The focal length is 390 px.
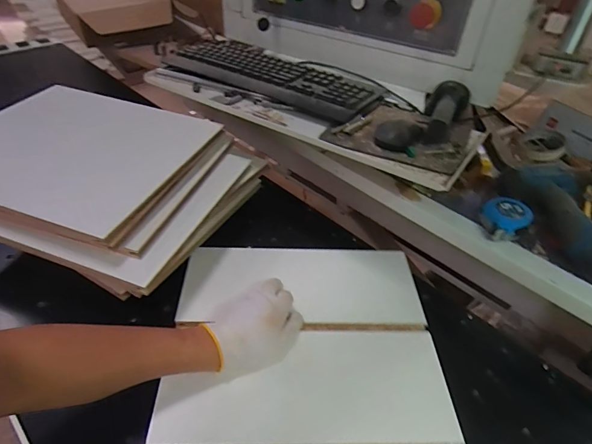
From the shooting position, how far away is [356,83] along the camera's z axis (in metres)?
0.739

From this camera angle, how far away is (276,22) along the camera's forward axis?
0.803m

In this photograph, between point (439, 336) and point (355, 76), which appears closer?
point (439, 336)

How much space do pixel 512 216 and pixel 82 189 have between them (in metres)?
1.144

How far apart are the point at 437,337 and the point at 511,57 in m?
0.459

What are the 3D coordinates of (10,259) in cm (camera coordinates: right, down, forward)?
(-52.4, 6.9, 72.1)

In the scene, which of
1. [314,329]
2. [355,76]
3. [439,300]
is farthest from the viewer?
[355,76]

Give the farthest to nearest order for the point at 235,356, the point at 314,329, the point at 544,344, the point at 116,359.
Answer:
the point at 544,344 → the point at 314,329 → the point at 235,356 → the point at 116,359

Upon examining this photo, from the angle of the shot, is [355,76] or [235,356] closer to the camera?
[235,356]

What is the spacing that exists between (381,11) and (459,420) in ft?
2.170

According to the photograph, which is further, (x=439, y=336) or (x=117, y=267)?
(x=439, y=336)

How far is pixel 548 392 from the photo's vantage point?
1.875 feet

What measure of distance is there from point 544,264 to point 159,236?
56.8 cm

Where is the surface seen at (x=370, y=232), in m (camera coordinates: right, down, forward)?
(0.237, 0.034, 1.251)

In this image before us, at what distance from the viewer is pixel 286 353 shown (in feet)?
1.875

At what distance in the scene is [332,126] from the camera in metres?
0.654

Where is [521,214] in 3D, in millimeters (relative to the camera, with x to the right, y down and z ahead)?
(343, -11, 597)

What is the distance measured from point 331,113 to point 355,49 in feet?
0.608

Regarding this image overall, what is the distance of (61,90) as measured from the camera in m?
0.883

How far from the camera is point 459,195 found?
27.90 inches

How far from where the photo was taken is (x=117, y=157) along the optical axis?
103.0cm

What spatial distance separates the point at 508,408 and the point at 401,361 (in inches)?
6.17

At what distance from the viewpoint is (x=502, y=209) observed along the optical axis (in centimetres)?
60.4
